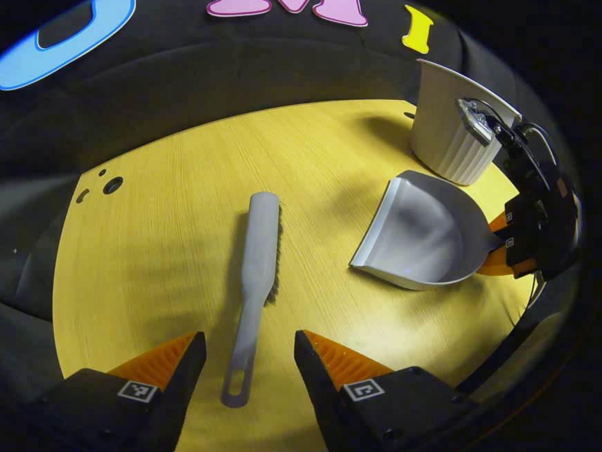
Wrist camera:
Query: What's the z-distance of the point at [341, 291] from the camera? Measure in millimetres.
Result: 257 mm.
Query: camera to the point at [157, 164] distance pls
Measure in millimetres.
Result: 371 mm.
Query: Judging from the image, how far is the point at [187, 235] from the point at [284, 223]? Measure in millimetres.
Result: 140 mm.
